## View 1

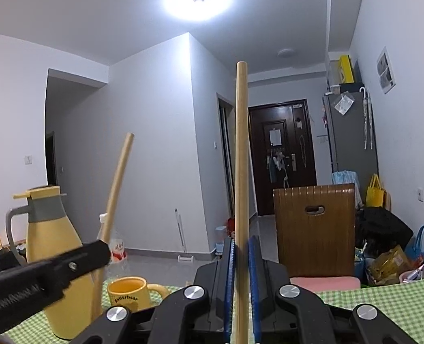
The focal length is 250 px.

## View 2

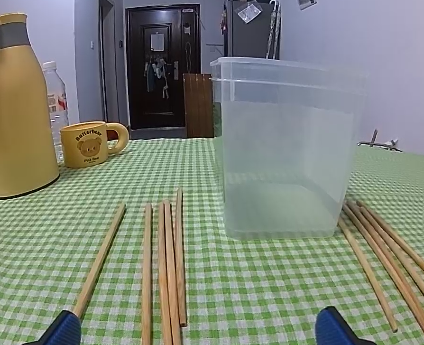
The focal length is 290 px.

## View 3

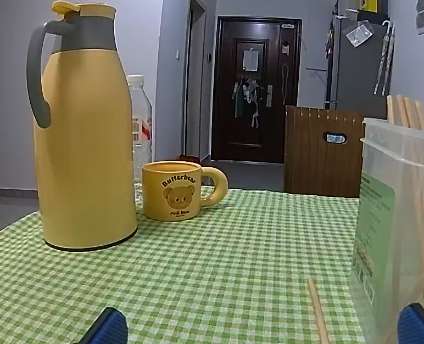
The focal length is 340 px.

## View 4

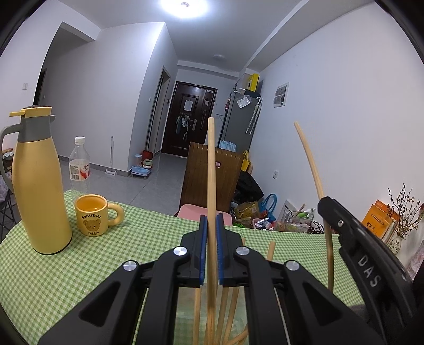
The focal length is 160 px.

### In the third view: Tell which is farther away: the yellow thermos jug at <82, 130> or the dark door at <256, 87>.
dark door

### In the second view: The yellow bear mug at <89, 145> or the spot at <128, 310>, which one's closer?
spot at <128, 310>

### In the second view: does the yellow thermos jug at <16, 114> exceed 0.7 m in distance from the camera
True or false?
false

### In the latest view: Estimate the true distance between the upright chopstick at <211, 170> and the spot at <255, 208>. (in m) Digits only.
1.42

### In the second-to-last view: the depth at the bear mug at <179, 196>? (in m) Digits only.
0.51

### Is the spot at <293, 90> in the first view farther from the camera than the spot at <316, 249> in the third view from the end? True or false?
true

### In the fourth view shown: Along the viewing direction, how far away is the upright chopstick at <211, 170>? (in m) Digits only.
0.15

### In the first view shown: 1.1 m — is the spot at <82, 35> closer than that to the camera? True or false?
false

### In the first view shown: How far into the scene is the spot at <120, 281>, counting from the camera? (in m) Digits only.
0.53

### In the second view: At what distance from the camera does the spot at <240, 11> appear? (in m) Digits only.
2.80

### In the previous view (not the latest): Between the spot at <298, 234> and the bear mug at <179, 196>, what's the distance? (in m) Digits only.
0.19

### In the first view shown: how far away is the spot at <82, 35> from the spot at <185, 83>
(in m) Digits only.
1.45

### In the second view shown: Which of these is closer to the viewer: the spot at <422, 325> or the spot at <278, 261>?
spot at <422, 325>

